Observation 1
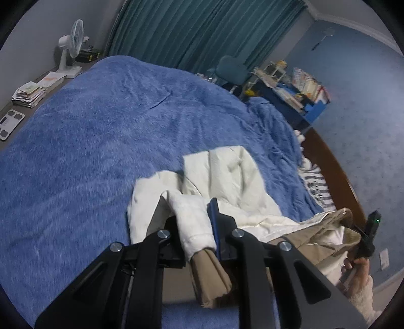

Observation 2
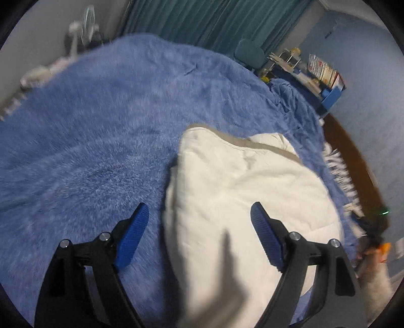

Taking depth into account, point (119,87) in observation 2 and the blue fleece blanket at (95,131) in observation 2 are 6.0 inches apart.
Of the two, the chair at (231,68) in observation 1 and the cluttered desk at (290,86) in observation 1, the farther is the cluttered desk.
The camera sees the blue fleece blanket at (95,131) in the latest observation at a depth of 9.3 inches.
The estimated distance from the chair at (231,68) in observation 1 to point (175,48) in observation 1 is 41.9 inches.
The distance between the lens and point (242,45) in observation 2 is 42.2 inches.
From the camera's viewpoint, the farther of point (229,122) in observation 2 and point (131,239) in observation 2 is point (229,122) in observation 2.
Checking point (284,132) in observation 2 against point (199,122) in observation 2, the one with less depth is point (199,122) in observation 2.
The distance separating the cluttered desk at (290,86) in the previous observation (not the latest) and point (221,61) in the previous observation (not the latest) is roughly 39.0 inches.
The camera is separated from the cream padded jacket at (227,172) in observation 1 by 15.5 inches.
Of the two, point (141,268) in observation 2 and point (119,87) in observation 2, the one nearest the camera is point (141,268) in observation 2.
